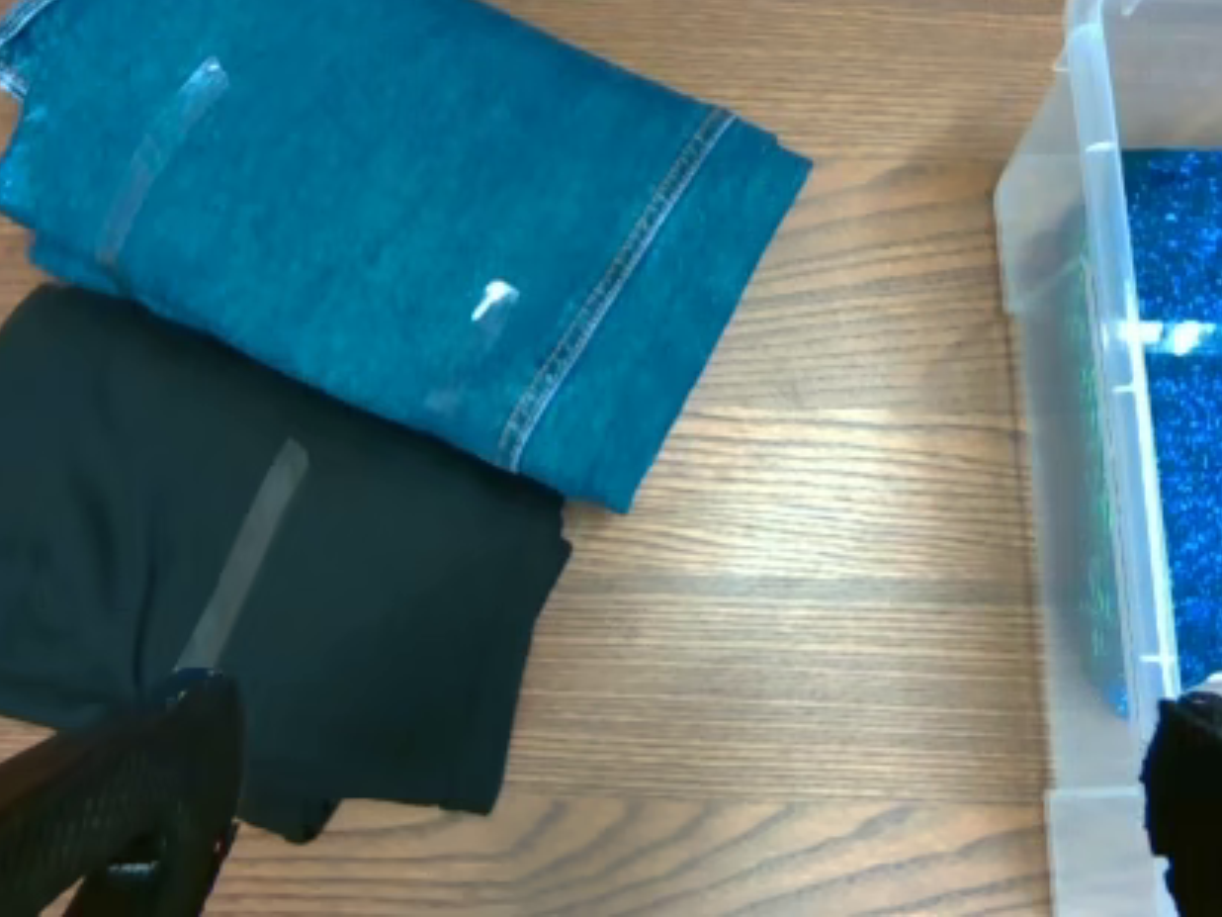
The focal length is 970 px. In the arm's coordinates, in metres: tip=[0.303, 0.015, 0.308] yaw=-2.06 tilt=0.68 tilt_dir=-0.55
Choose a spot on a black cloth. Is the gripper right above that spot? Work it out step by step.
Black cloth: pixel (123, 425)
Spot straight below the gripper: (660, 634)
Error right in the picture ≈ -0.210 m
Error up in the picture ≈ 0.076 m
Picture right, in the arm's axes = (cos(yaw), sin(yaw)) = (cos(-2.06), sin(-2.06)) = (-0.470, -0.883)
Picture up, in the arm's axes = (-sin(yaw), cos(yaw)) = (0.883, -0.470)
Move = error right × picture right + error up × picture up = -0.210 × (-0.470, -0.883) + 0.076 × (0.883, -0.470) = (0.166, 0.150) m
Target = tip + move = (0.303, 0.015) + (0.166, 0.150) = (0.469, 0.165) m
Distance to move = √(0.166² + 0.150²) = 0.224 m
Lined up (within 0.02 m)? 0.224 ≥ 0.02, so no
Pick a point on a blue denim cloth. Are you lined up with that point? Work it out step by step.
Blue denim cloth: pixel (321, 158)
Spot straight below the gripper: (660, 634)
Error right in the picture ≈ -0.139 m
Error up in the picture ≈ 0.182 m
Picture right, in the arm's axes = (cos(yaw), sin(yaw)) = (cos(-2.06), sin(-2.06)) = (-0.470, -0.883)
Picture up, in the arm's axes = (-sin(yaw), cos(yaw)) = (0.883, -0.470)
Move = error right × picture right + error up × picture up = -0.139 × (-0.470, -0.883) + 0.182 × (0.883, -0.470) = (0.226, 0.037) m
Target = tip + move = (0.303, 0.015) + (0.226, 0.037) = (0.529, 0.052) m
Distance to move = √(0.226² + 0.037²) = 0.229 m
Lined up (within 0.02 m)? 0.229 ≥ 0.02, so no
